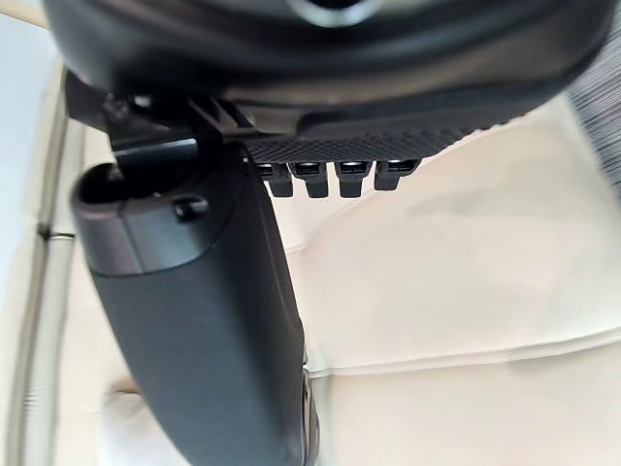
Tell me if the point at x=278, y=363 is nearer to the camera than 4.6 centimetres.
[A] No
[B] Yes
A
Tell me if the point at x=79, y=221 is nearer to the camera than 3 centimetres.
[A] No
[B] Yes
A
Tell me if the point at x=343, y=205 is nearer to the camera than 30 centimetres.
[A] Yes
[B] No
B
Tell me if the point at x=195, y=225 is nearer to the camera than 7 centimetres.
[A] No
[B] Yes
B
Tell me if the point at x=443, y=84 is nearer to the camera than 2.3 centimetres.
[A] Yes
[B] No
B
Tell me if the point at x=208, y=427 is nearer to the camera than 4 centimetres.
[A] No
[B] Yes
A
